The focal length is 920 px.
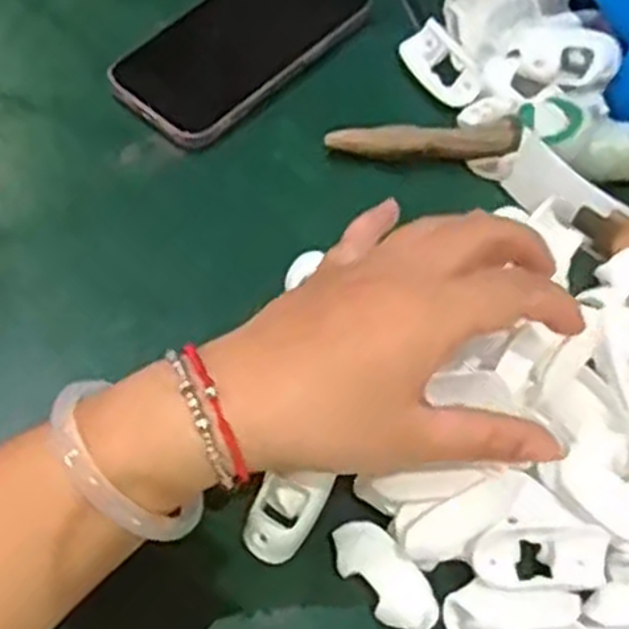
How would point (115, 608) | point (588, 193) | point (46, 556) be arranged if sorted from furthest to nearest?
point (588, 193) > point (115, 608) > point (46, 556)

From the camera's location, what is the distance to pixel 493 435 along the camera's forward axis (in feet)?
1.092

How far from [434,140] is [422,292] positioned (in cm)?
19.1

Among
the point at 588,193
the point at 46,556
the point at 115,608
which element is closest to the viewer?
the point at 46,556

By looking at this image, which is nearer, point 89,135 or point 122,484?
point 122,484

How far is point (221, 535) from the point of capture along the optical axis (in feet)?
1.214

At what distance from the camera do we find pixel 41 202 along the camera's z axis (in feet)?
1.490

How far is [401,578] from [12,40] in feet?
1.203

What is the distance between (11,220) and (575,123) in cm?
27.9

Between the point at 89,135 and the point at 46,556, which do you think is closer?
the point at 46,556

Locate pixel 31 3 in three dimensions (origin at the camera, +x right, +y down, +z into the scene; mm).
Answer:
(-163, -177, 537)

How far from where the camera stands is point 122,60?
1.681 feet

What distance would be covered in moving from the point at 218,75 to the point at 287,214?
8.7 cm

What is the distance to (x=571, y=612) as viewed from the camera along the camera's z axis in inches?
13.98

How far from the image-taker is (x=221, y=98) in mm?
503

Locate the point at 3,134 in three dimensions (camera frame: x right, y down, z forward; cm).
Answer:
(-16.3, -9.4, 48.3)

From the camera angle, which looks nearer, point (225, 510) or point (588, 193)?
point (225, 510)

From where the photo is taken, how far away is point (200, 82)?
0.505 metres

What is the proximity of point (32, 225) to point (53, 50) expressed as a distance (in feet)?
0.400

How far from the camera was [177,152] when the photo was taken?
1.592ft

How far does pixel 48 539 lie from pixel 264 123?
0.912ft

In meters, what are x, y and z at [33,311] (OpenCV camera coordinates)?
(-0.133, -0.002, 0.427)

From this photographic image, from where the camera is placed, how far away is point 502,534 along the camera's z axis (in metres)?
0.354
